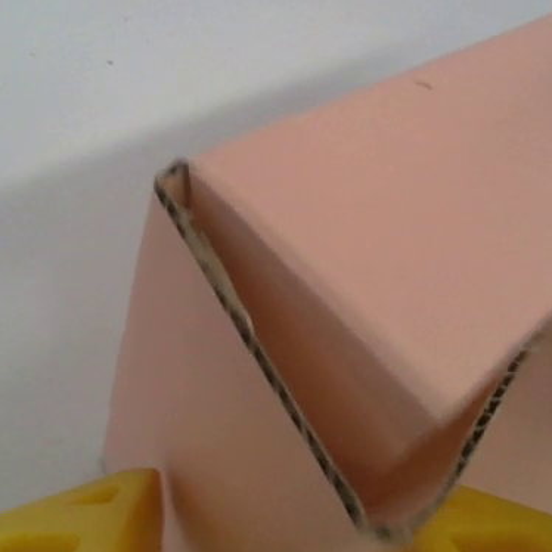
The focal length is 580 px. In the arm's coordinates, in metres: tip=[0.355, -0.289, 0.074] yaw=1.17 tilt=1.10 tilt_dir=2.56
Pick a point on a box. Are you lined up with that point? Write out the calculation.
Box: at (425, 225)
Where the gripper would land if lowered straight down: (255, 498)
Gap right in the picture: about 0.003 m
Gap up in the picture: about 0.018 m
Picture right, in the arm's axes = (cos(yaw), sin(yaw)) = (cos(1.17), sin(1.17)) = (0.390, 0.921)
Picture up, in the arm's axes = (-sin(yaw), cos(yaw)) = (-0.921, 0.390)
Move = gap right * picture right + gap up * picture up = 0.003 * (0.390, 0.921) + 0.018 * (-0.921, 0.390) = (-0.015, 0.010) m
Goal = tip + move = (0.355, -0.289) + (-0.015, 0.010) = (0.340, -0.279) m
Length of the move = sqrt((-0.015)^2 + 0.010^2) = 0.018 m
Lined up (within 0.02 m)? 0.018 < 0.02, so yes
